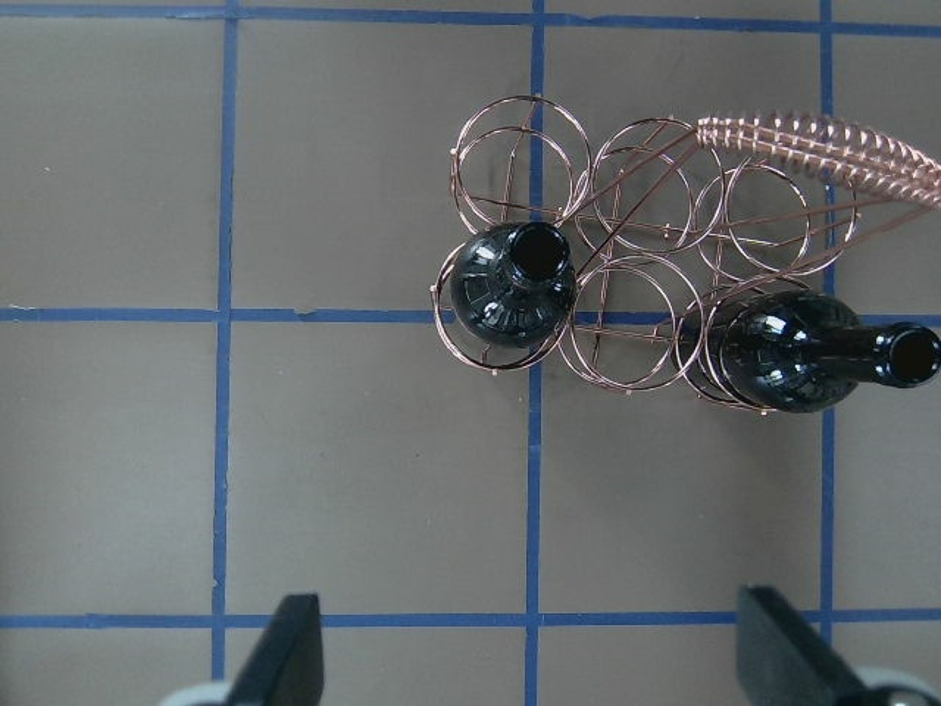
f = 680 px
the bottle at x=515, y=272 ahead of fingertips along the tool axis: 13.4 cm.
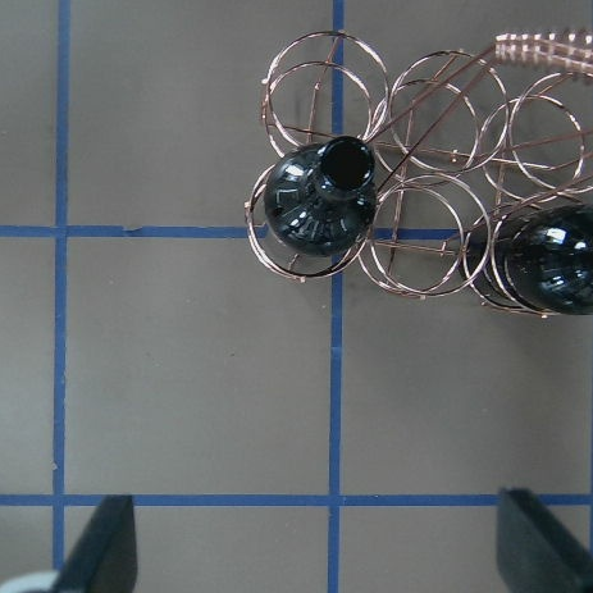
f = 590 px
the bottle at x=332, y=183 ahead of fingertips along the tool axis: 12.3 cm.
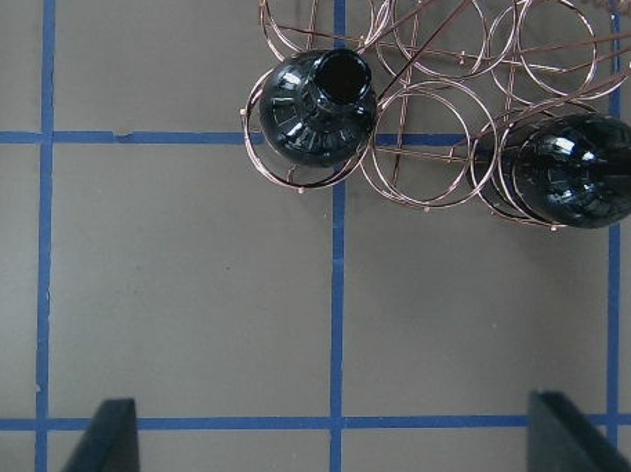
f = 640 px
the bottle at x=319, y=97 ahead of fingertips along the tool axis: 13.4 cm.
